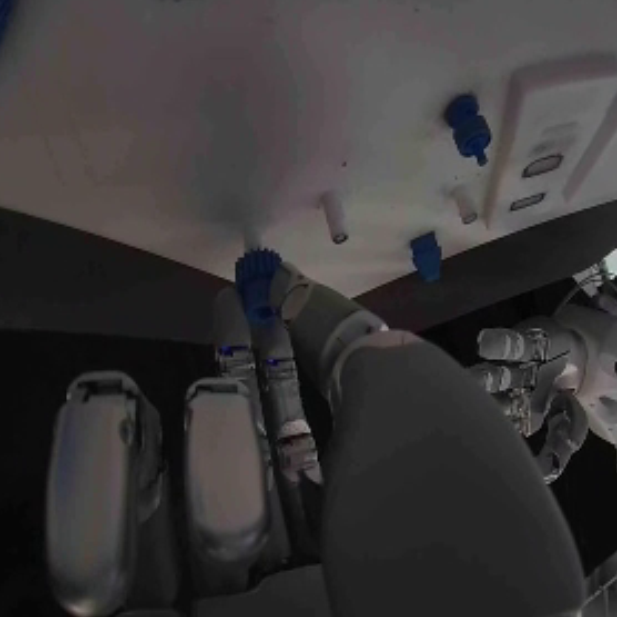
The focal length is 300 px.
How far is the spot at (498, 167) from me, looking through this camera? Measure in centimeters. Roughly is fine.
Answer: 13 cm.
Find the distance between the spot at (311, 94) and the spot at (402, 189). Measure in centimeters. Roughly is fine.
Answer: Somewhere around 7 cm.
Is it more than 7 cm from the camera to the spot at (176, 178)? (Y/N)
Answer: Y.
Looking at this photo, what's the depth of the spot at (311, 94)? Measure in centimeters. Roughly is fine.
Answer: Close to 9 cm.
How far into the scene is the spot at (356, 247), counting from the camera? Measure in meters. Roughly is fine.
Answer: It's 0.19 m away.
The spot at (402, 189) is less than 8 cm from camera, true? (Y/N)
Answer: N.
